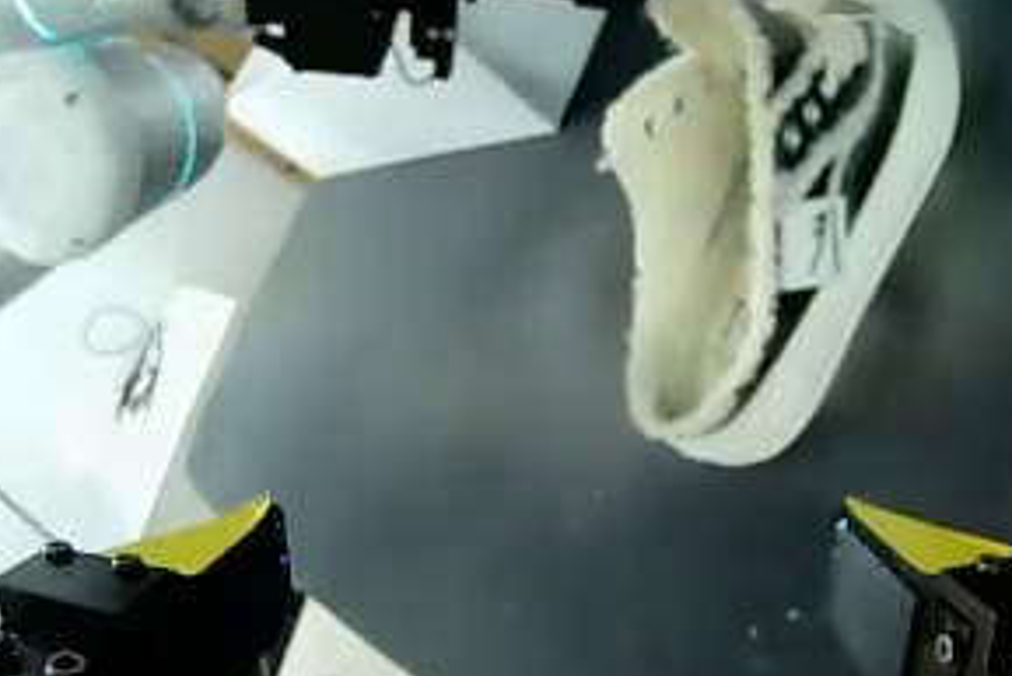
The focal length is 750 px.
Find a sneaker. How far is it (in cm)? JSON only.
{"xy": [775, 159], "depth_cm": 26.5}
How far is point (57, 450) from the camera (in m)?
1.250
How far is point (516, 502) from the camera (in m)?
0.379
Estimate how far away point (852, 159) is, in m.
0.287
